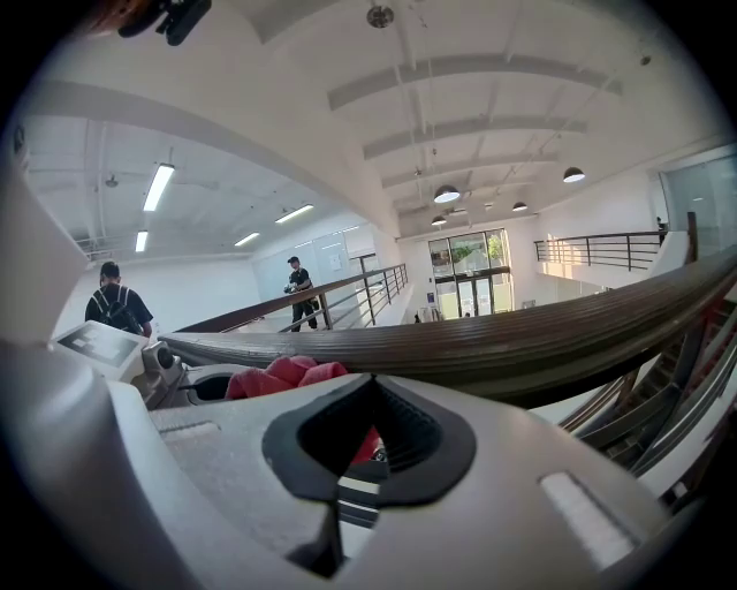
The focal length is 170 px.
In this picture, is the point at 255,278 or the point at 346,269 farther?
the point at 255,278

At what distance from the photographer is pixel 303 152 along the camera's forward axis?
1372 mm

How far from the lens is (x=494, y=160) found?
139.23 inches

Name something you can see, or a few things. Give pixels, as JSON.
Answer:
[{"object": "cloth", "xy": [282, 373]}, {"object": "handrail", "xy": [517, 341]}]

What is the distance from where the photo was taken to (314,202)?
4922 mm

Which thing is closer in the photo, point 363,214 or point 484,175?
point 363,214

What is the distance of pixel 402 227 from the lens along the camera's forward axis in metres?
7.220

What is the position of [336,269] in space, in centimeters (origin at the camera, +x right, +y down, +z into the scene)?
(-114.8, -69.5, 517.0)

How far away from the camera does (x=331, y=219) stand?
16.709 ft

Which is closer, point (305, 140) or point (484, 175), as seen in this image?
point (305, 140)

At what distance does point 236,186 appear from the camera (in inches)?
120.82

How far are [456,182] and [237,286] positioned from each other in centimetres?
862.9

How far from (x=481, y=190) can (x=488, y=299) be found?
15.059ft

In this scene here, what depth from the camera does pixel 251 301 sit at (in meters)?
6.017

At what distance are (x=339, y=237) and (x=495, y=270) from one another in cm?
664.7

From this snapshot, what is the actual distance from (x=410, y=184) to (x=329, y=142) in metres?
3.753

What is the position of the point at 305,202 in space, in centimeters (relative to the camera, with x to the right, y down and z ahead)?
(-211.4, -275.2, 478.6)

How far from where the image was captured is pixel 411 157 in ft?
11.887
